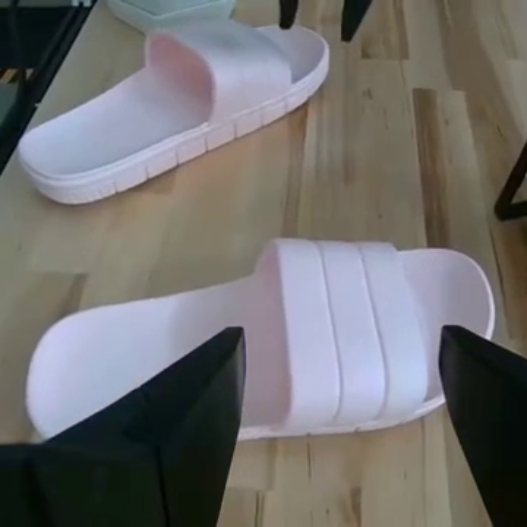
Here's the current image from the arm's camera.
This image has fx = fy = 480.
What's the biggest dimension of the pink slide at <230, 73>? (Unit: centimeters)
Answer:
approximately 25.3 cm
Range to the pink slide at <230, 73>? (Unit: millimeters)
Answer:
approximately 333 mm
